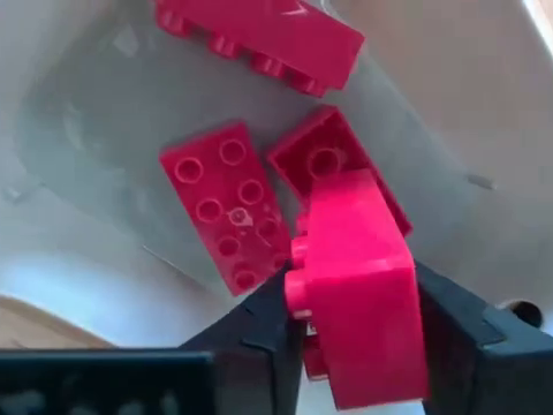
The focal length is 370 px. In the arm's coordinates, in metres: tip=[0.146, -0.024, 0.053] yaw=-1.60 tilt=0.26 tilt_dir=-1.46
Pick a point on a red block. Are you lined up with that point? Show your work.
Red block: at (213, 168)
Going straight down, the gripper lands at: (309, 210)
Gap right in the picture: about -0.039 m
Gap up in the picture: about 0.024 m
Picture right, in the arm's axes = (cos(yaw), sin(yaw)) = (cos(-1.60), sin(-1.60)) = (-0.029, -1.000)
Picture up, in the arm's axes = (-sin(yaw), cos(yaw)) = (1.000, -0.029)
Move = gap right * picture right + gap up * picture up = -0.039 * (-0.029, -1.000) + 0.024 * (1.000, -0.029) = (0.025, 0.038) m
Target = tip + move = (0.146, -0.024) + (0.025, 0.038) = (0.171, 0.014) m
Length of the move = sqrt(0.025^2 + 0.038^2) = 0.045 m
Lined up (within 0.02 m)? 0.045 >= 0.02, so no
